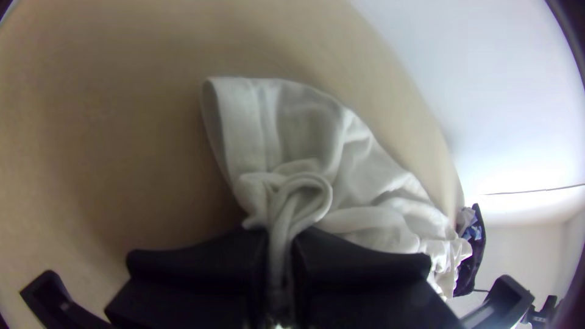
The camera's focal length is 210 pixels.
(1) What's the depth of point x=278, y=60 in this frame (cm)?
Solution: 13.2 centimetres.
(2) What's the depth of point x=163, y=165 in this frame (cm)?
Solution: 9.1 centimetres.
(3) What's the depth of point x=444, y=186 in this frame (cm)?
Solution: 35.9 centimetres.
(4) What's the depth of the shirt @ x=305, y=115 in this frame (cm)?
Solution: 11.8 centimetres.
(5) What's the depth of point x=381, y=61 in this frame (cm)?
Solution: 22.0 centimetres.
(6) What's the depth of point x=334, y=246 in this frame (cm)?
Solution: 6.5 centimetres.
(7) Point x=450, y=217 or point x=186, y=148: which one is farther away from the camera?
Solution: Point x=450, y=217.
